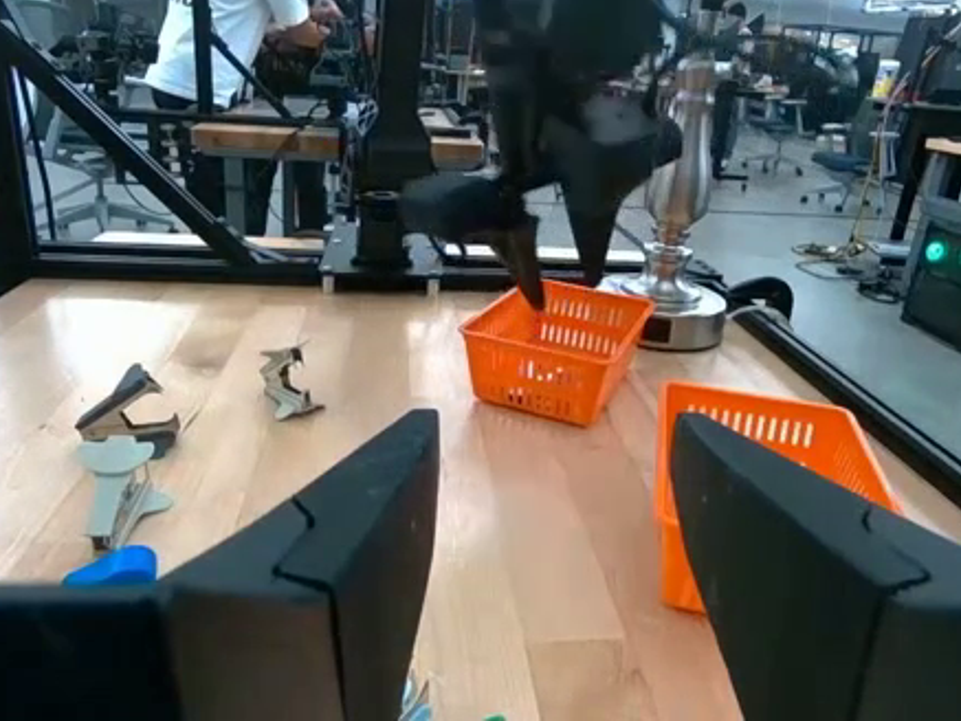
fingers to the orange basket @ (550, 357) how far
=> 37.7cm
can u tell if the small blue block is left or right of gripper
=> left
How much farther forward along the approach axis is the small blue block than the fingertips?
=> 15.6cm
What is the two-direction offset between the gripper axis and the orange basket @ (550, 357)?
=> right: 2.5cm / down: 13.6cm
